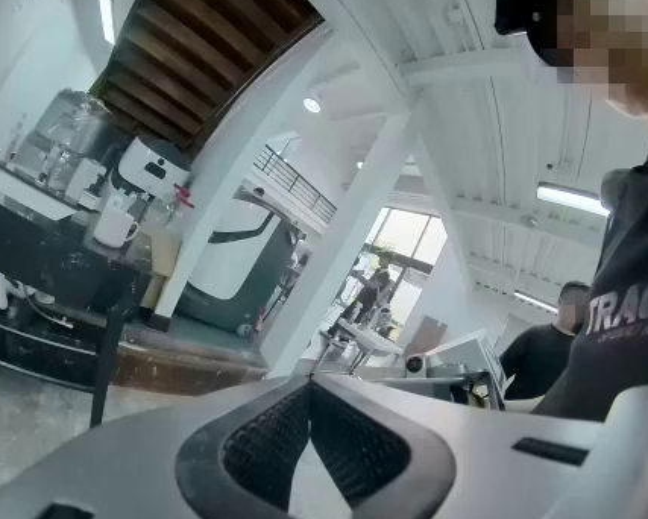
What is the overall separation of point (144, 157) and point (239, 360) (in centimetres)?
163.9

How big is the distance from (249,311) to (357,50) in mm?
2214

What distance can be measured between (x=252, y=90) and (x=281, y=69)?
585mm

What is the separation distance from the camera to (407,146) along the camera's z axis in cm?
178.6

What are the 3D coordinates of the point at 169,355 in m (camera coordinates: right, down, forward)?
(-0.829, 0.528, 1.024)

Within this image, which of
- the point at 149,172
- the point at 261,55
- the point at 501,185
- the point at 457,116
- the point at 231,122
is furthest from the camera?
the point at 501,185

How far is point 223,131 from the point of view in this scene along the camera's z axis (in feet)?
6.483

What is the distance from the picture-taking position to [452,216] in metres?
2.988

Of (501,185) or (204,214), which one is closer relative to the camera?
(204,214)

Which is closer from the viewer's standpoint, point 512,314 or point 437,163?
point 437,163

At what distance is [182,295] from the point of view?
4.710ft

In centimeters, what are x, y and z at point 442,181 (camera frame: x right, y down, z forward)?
(139.1, -90.7, 246.6)

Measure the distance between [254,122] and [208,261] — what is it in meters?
1.015

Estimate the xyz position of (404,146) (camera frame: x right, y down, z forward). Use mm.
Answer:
(681, -940, 1759)

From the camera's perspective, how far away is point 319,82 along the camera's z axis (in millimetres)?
4936

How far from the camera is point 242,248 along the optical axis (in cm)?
162.1

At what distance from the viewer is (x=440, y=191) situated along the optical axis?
8.419ft

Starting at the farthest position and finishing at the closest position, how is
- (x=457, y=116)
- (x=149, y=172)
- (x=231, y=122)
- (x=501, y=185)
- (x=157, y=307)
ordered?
(x=501, y=185) → (x=231, y=122) → (x=457, y=116) → (x=149, y=172) → (x=157, y=307)

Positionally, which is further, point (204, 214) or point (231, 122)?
point (231, 122)

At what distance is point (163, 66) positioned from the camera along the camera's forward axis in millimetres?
1490

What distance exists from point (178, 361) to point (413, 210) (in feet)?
24.453

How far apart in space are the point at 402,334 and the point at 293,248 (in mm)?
5701

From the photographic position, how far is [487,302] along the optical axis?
5.370 metres
